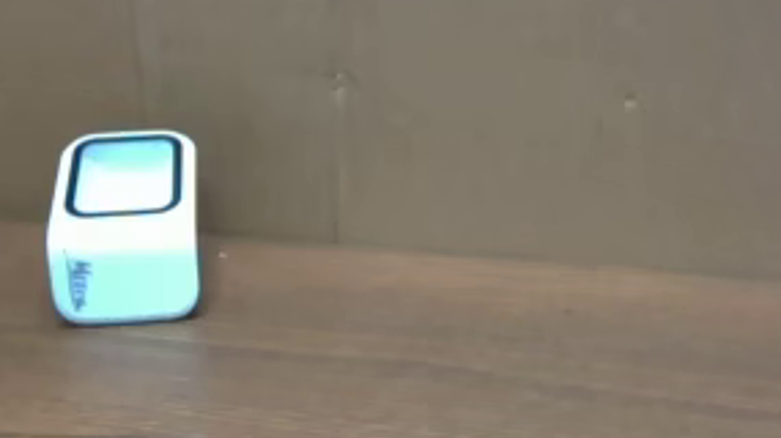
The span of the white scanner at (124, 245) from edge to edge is 89 mm.
